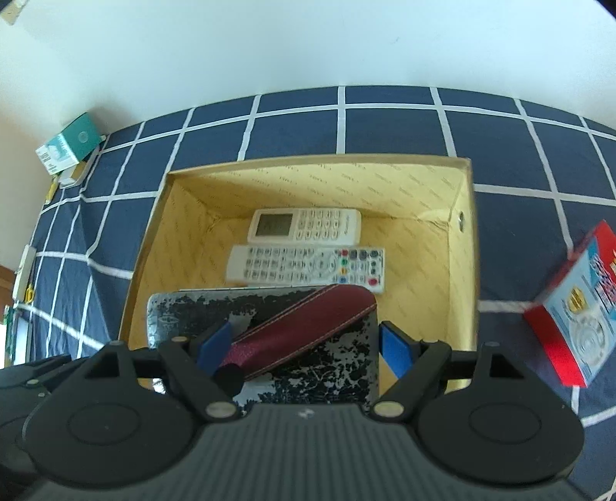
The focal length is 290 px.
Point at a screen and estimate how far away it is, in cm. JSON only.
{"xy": [275, 225], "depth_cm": 33.0}
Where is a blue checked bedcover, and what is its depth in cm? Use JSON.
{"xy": [385, 119], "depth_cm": 37.4}
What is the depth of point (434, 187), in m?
0.25
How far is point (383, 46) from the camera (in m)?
0.33
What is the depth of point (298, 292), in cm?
13.7
